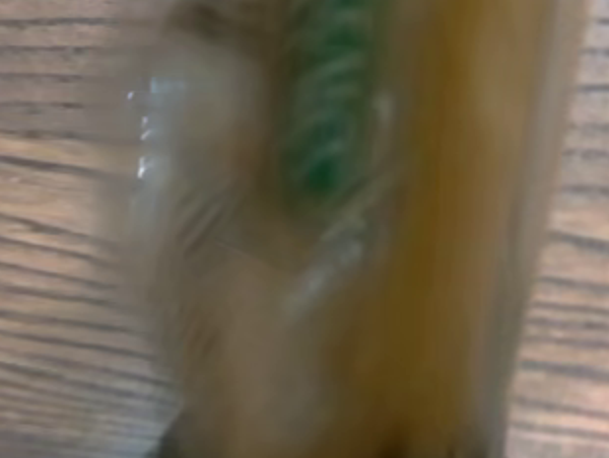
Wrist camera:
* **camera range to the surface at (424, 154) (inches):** 6
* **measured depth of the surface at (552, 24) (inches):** 5
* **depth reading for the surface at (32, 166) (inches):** 6
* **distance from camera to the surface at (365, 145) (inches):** 6
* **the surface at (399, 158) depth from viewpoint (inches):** 6
